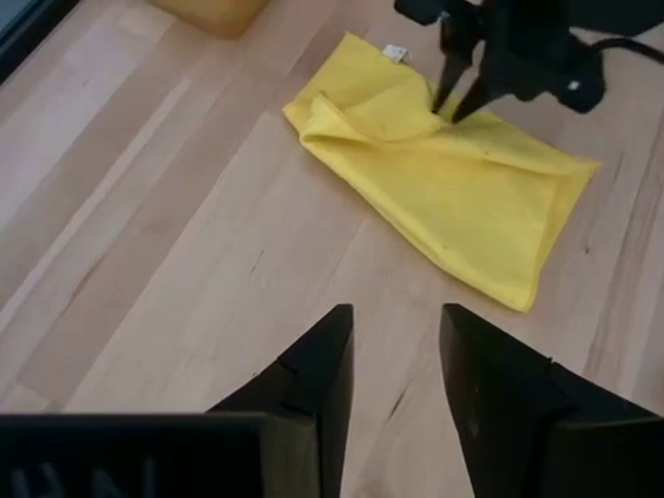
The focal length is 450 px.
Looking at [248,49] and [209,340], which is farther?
[248,49]

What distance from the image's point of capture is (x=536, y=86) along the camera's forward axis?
0.324 metres

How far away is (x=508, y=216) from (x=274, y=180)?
22.5 cm

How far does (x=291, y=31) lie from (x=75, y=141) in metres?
0.247

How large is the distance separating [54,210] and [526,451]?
0.456 meters

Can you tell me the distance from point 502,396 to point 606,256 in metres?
0.423

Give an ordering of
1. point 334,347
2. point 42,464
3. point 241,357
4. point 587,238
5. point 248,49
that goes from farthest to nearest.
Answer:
point 248,49, point 587,238, point 241,357, point 334,347, point 42,464

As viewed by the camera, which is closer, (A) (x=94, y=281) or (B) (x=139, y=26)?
(A) (x=94, y=281)

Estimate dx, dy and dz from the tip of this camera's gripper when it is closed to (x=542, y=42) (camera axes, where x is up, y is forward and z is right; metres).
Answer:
(0.164, 0.196, 0.132)

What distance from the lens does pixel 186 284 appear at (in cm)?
39.8

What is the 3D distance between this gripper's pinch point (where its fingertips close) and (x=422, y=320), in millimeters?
295

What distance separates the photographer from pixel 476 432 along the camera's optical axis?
80mm

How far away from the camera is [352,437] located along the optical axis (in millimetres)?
362

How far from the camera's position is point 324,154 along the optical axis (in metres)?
0.429

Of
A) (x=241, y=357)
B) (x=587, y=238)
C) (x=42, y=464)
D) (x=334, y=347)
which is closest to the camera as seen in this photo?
(x=42, y=464)

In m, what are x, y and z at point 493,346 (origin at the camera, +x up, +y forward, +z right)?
(-0.018, 0.079, 0.029)

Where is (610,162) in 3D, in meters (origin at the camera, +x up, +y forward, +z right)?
(0.090, 0.449, 0.289)

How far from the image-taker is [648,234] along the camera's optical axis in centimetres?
42.6

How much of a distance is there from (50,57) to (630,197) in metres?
0.607

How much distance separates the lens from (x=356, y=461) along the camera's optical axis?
356mm

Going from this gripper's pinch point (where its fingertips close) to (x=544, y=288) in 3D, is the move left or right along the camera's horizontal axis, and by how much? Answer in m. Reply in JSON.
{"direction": "right", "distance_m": 0.182}

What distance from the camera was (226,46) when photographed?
0.480 meters

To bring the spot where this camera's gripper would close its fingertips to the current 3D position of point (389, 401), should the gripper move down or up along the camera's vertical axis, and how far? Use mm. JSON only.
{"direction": "down", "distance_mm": 108}

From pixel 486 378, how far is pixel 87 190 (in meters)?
0.438

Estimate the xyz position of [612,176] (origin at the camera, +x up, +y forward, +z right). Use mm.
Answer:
(74, 444, 287)

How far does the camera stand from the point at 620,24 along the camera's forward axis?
0.881ft

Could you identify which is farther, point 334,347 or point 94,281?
point 94,281
